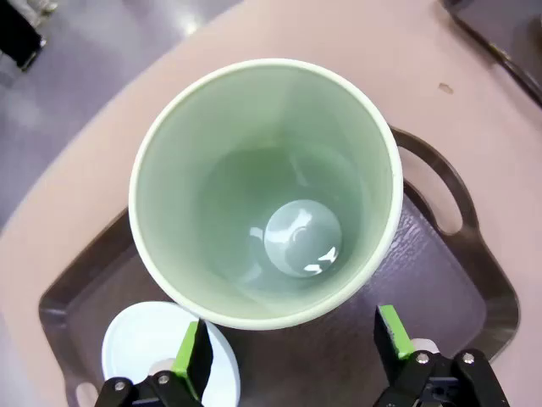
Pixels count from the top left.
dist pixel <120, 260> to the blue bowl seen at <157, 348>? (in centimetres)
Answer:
It's about 8.5 cm.
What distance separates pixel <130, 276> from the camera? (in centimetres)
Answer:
Looks like 24.6 cm.
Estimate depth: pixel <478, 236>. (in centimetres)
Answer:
Estimated at 21.9 cm.
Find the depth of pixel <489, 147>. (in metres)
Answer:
0.246 m from the camera.
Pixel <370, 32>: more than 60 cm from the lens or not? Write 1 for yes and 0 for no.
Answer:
0
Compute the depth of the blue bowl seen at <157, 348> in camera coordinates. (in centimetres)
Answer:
Its depth is about 21.3 cm.
